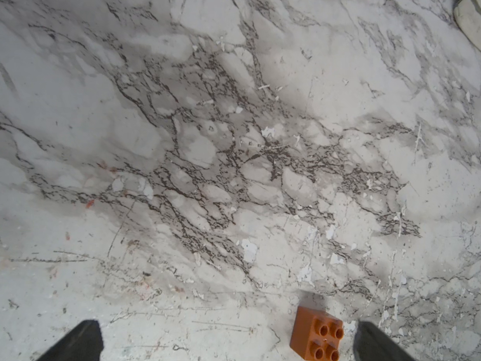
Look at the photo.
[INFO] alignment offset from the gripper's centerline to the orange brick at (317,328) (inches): right 3, down 4
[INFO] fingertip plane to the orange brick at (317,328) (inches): 3
